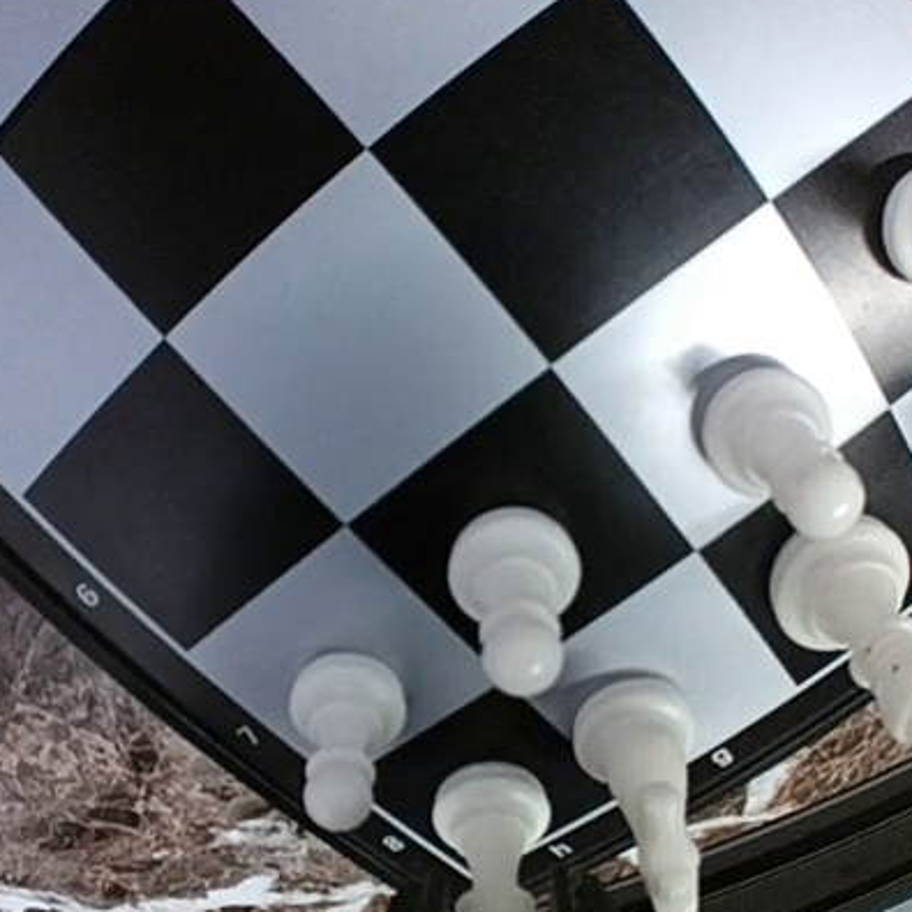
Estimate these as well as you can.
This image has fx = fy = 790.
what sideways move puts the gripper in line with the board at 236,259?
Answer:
1.2 in to the left.
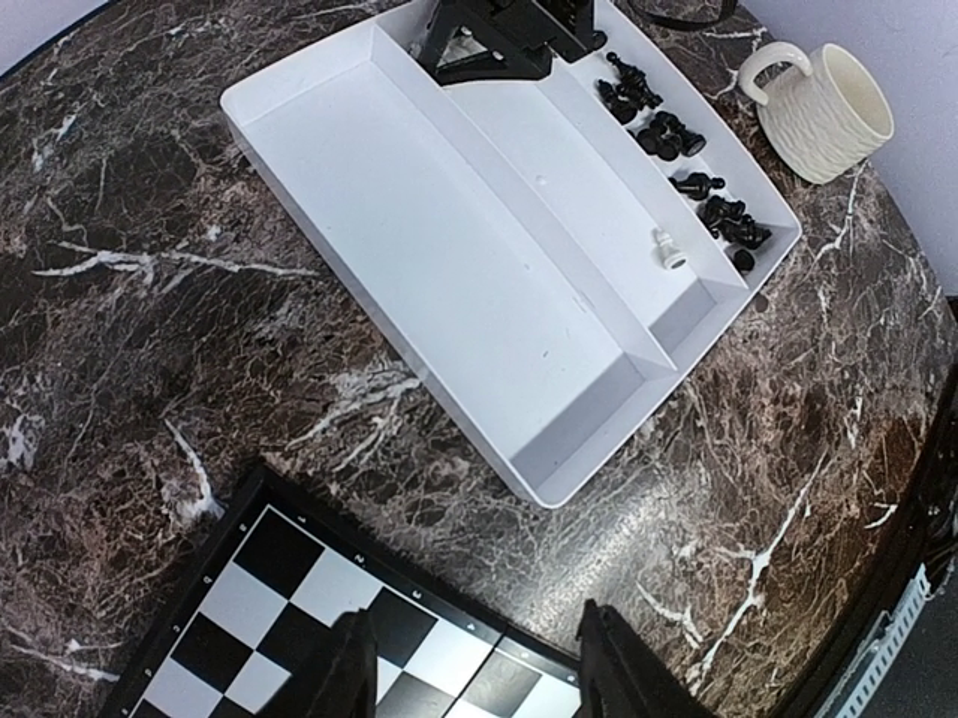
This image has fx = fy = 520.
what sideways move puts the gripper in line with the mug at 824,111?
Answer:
10.5 in to the right.
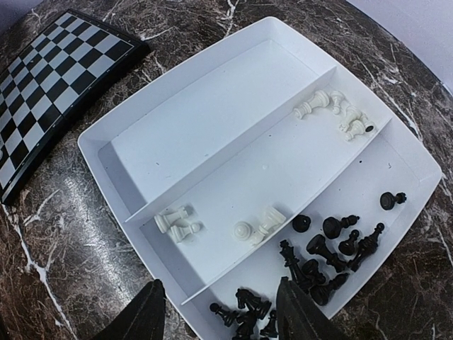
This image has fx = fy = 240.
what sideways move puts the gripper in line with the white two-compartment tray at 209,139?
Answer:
0.4 in to the left.
